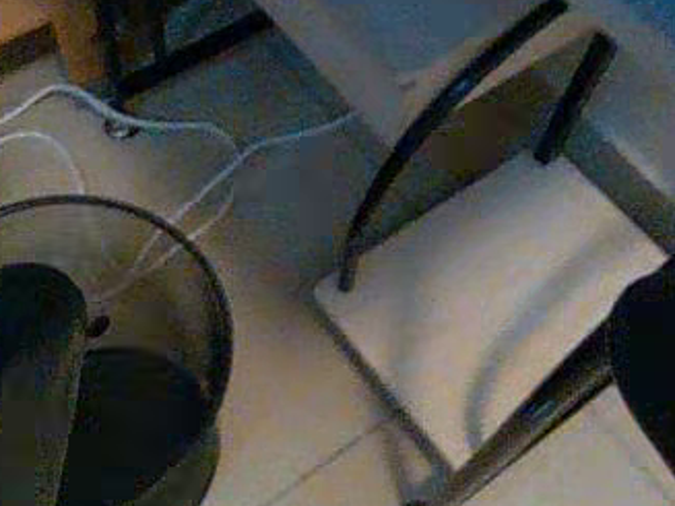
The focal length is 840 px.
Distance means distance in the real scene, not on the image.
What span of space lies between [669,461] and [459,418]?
2.307 feet

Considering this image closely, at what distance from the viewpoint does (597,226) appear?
882 mm

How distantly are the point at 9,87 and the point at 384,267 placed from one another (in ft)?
1.66

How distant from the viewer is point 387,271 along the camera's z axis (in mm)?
845

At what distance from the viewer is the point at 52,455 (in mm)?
89

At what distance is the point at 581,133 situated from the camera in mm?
913

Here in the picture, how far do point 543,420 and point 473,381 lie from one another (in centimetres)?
26.1

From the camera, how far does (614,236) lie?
0.88 meters

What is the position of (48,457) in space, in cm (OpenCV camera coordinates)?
(-3.1, 2.2, 8.8)

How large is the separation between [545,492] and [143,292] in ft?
1.41

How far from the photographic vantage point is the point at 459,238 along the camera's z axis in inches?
34.13

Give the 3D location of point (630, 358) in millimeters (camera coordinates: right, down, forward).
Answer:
(34, 12, 100)

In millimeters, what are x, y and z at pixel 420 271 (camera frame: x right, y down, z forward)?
(82, 19, 848)

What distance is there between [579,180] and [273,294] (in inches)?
13.77

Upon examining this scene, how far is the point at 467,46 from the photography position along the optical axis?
1.945ft

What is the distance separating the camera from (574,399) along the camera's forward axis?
0.52 metres

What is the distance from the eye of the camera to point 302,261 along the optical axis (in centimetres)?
90.2

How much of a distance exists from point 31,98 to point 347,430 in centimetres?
53.6
